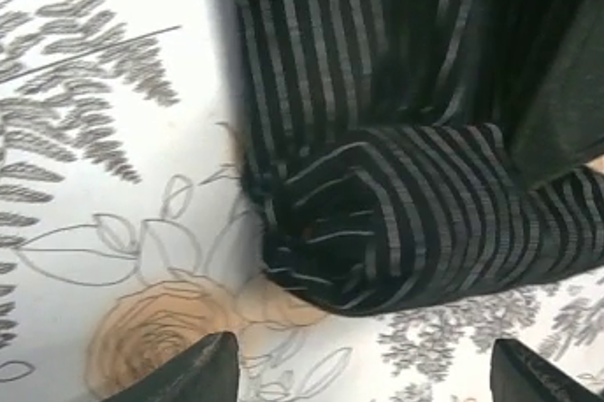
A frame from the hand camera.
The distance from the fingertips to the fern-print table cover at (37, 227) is 7.3 centimetres.
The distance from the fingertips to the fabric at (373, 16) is 7.4 centimetres.
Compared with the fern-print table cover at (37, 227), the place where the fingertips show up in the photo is lower.
